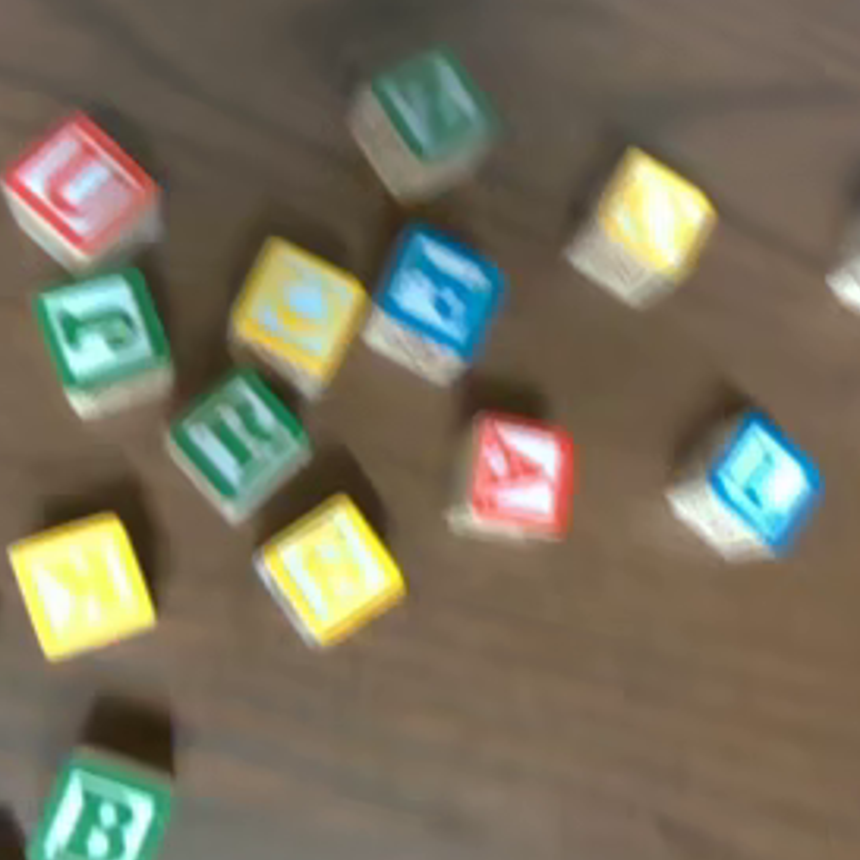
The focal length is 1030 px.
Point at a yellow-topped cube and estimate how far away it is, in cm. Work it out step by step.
Position in the image: (300, 307)
Edges: (244, 292), (348, 344)
Apparent size = √((348 - 244)² + (344 - 292)²) = 116 px
Real size ≈ 3.3 cm
Depth = focal length · real size / apparent size = 1030 · 3.3 / 116 = 29.3 cm
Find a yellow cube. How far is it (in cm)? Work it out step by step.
Position in the image: (77, 568)
Edges: (63, 526), (102, 645)
Apparent size = √((102 - 63)² + (645 - 526)²) = 125 px
Real size ≈ 3.3 cm
Depth = focal length · real size / apparent size = 1030 · 3.3 / 125 = 27.2 cm
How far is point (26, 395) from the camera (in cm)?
30.1
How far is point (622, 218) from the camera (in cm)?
31.8
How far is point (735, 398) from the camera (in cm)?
35.6
